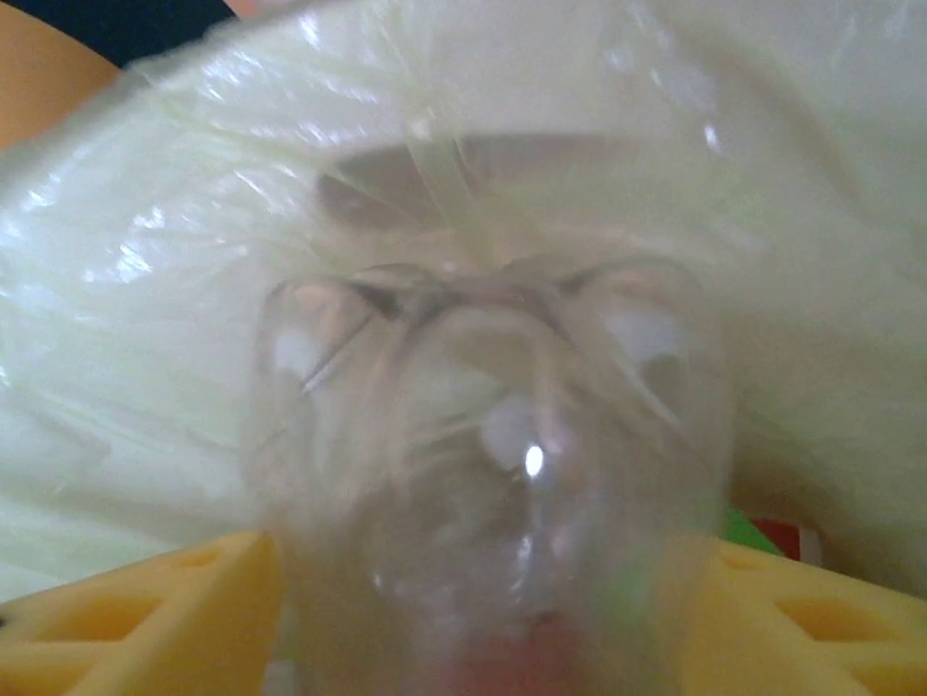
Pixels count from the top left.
- In the end effector's frame, where vertically is the pale-yellow liner at 160,276 compared with the gripper's line of pointing? Roughly is fine.
- 3 cm up.
- Would the pale-yellow liner at 160,276 remain out ahead of the end effector after it moves 2 cm forward? (yes/no)
- Yes
- Where is the pale-yellow liner at 160,276 left-right relative to the gripper fingers, and how far? Roughly is fine.
- Maybe 6 cm to the left.
